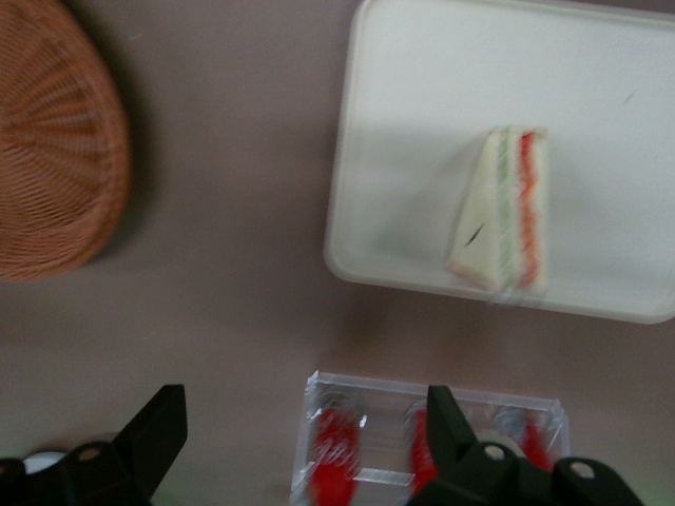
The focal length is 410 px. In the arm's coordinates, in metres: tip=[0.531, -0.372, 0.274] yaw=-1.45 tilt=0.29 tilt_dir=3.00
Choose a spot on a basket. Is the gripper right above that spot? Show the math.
Basket: at (53, 158)
Spot straight below the gripper: (346, 196)
Offset right in the image ≈ -0.288 m
Offset up in the image ≈ 0.038 m
Image right, in the arm's axes = (cos(yaw), sin(yaw)) = (cos(-1.45), sin(-1.45)) = (0.121, -0.993)
Image up, in the arm's axes = (-sin(yaw), cos(yaw)) = (0.993, 0.121)
Move = offset right * image right + offset up * image up = -0.288 * (0.121, -0.993) + 0.038 * (0.993, 0.121) = (0.003, 0.291) m
Goal = tip + move = (0.531, -0.372) + (0.003, 0.291) = (0.534, -0.081) m
Length of the move = sqrt(0.003^2 + 0.291^2) = 0.291 m
Lined up (within 0.02 m)? 0.291 >= 0.02, so no
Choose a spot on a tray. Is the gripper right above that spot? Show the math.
Tray: at (411, 138)
Spot straight below the gripper: (346, 196)
Offset right in the image ≈ 0.060 m
Offset up in the image ≈ 0.055 m
Image right, in the arm's axes = (cos(yaw), sin(yaw)) = (cos(-1.45), sin(-1.45)) = (0.121, -0.993)
Image up, in the arm's axes = (-sin(yaw), cos(yaw)) = (0.993, 0.121)
Move = offset right * image right + offset up * image up = 0.060 * (0.121, -0.993) + 0.055 * (0.993, 0.121) = (0.062, -0.053) m
Goal = tip + move = (0.531, -0.372) + (0.062, -0.053) = (0.593, -0.425) m
Length of the move = sqrt(0.062^2 + (-0.053)^2) = 0.082 m
Lined up (within 0.02 m)? 0.082 >= 0.02, so no
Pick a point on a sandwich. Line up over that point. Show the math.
Sandwich: at (504, 224)
Spot straight below the gripper: (346, 196)
Offset right in the image ≈ 0.127 m
Offset up in the image ≈ 0.004 m
Image right, in the arm's axes = (cos(yaw), sin(yaw)) = (cos(-1.45), sin(-1.45)) = (0.121, -0.993)
Image up, in the arm's axes = (-sin(yaw), cos(yaw)) = (0.993, 0.121)
Move = offset right * image right + offset up * image up = 0.127 * (0.121, -0.993) + 0.004 * (0.993, 0.121) = (0.019, -0.126) m
Goal = tip + move = (0.531, -0.372) + (0.019, -0.126) = (0.550, -0.498) m
Length of the move = sqrt(0.019^2 + (-0.126)^2) = 0.127 m
Already lined up (within 0.02 m)? 0.127 >= 0.02, so no
